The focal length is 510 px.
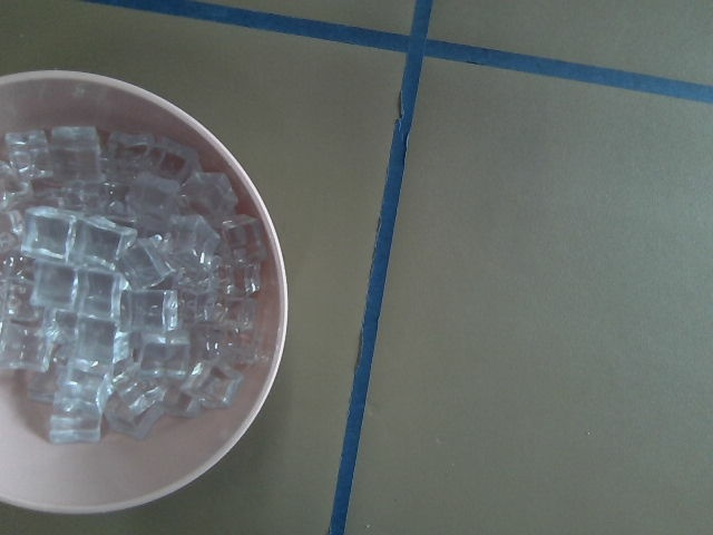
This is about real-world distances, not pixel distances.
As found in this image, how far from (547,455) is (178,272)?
0.859 feet

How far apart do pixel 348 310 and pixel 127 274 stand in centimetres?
13.2

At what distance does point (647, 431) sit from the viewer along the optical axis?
340 millimetres

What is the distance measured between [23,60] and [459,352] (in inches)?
12.94

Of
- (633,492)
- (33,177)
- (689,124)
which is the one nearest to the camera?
(33,177)

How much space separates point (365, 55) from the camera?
31.6 centimetres

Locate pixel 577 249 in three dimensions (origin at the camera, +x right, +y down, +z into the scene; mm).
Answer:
(140, -11, 328)

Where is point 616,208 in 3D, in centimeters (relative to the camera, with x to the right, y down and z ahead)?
(16.3, -3.6, 32.5)

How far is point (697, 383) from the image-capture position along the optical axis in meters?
0.34

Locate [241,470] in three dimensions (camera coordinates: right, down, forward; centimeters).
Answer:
(-7.8, 13.6, 34.2)

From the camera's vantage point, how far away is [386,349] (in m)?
0.34

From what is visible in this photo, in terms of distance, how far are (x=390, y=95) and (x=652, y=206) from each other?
0.588ft

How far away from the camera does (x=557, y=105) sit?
318 mm

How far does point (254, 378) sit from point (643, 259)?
251mm

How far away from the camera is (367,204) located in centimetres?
32.5

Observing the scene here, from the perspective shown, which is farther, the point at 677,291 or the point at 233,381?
the point at 677,291

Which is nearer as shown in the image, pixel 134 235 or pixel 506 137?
pixel 134 235

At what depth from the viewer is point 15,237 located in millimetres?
276

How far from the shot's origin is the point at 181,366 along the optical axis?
0.929ft

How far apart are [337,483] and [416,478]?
53mm

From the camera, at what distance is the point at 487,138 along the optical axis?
1.052ft

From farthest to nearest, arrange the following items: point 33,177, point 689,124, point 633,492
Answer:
point 633,492 → point 689,124 → point 33,177
